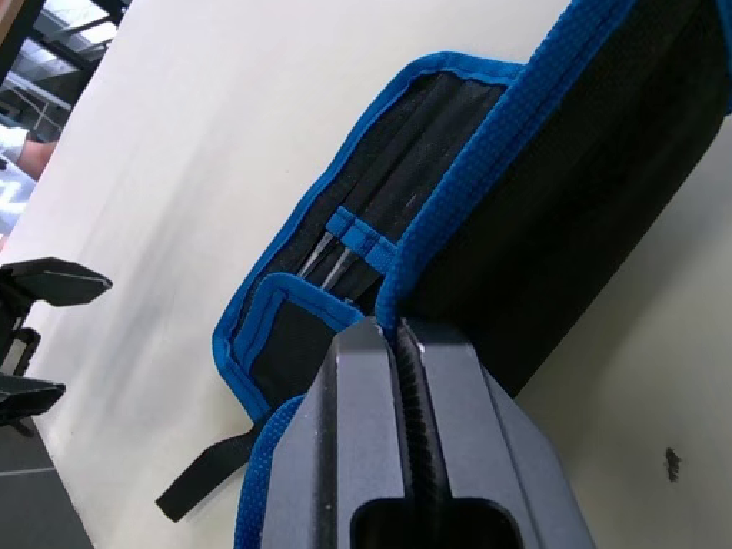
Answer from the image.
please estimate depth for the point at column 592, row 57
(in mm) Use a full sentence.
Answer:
The point at column 592, row 57 has a depth from the camera of 95 mm.
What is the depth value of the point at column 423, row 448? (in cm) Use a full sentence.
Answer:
The point at column 423, row 448 is at a depth of 7 cm.
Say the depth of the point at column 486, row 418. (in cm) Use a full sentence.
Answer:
The estimated depth of the point at column 486, row 418 from the camera is 7 cm.
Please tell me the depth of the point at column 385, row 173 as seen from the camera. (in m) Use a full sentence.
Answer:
The point at column 385, row 173 appears at a camera distance of 0.22 m.
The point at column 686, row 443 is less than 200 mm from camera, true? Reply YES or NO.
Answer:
YES
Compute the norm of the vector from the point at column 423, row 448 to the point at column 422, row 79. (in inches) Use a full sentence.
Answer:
The real-world distance between the point at column 423, row 448 and the point at column 422, row 79 is approximately 8 in.
